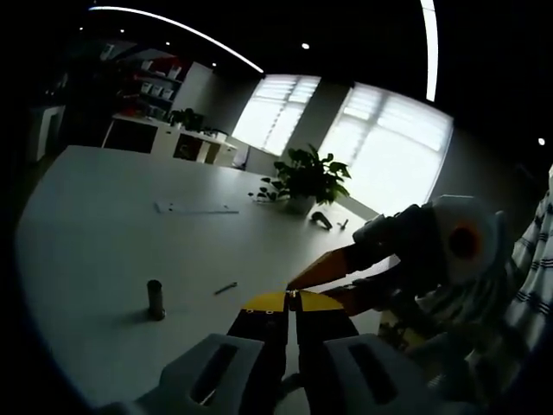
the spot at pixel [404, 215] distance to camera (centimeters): 13
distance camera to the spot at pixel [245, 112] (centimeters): 385
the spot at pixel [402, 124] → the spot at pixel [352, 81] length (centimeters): 113
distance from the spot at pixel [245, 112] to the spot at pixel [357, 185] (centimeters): 315
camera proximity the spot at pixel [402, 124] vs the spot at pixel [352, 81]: spot at pixel [402, 124]
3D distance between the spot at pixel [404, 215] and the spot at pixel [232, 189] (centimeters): 79
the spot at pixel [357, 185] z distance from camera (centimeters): 245
